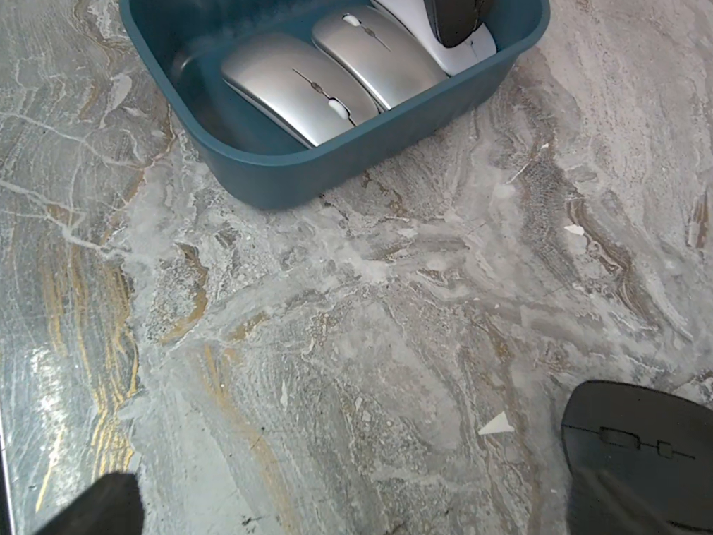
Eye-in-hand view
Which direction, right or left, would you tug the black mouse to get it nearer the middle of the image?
left

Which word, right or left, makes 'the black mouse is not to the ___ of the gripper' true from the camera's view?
left

